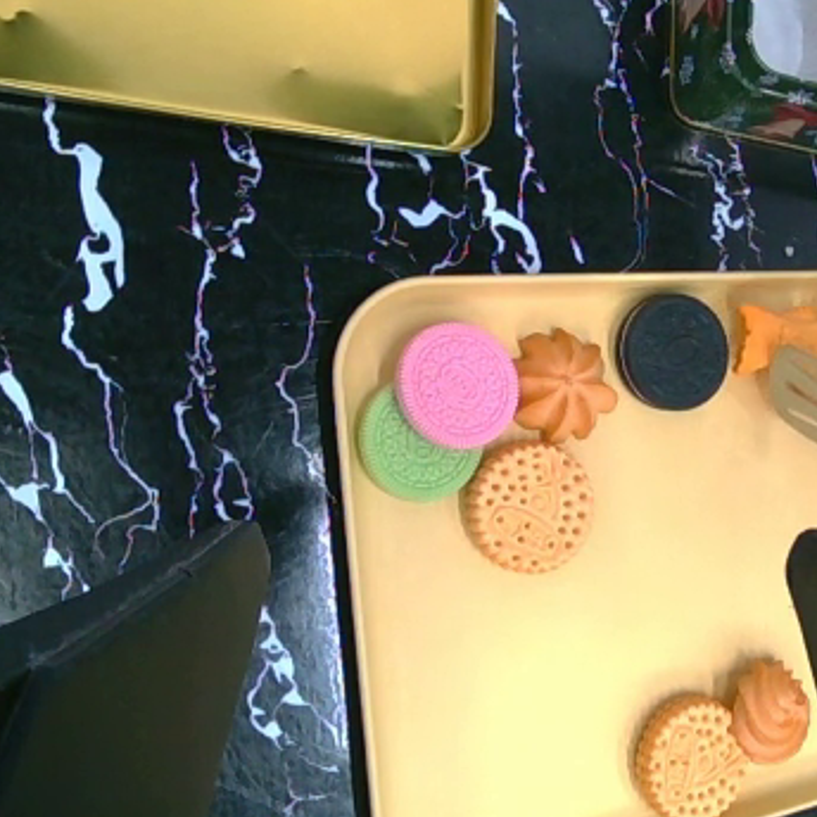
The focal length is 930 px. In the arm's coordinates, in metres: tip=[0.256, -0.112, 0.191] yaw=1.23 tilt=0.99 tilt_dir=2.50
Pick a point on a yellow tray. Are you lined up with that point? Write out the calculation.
Yellow tray: at (514, 687)
Where the gripper would land if it went straight down: (315, 512)
Offset right in the picture ≈ 0.074 m
Offset up in the picture ≈ -0.064 m
Picture right, in the arm's axes = (cos(yaw), sin(yaw)) = (cos(1.23), sin(1.23)) = (0.334, 0.942)
Picture up, in the arm's axes = (-sin(yaw), cos(yaw)) = (-0.942, 0.334)
Move = offset right × picture right + offset up × picture up = 0.074 × (0.334, 0.942) + (-0.064) × (-0.942, 0.334) = (0.085, 0.048) m
Target = tip + move = (0.256, -0.112) + (0.085, 0.048) = (0.341, -0.064) m
Length of the move = √(0.085² + 0.048²) = 0.098 m
Lined up (within 0.02 m)? 0.098 ≥ 0.02, so no
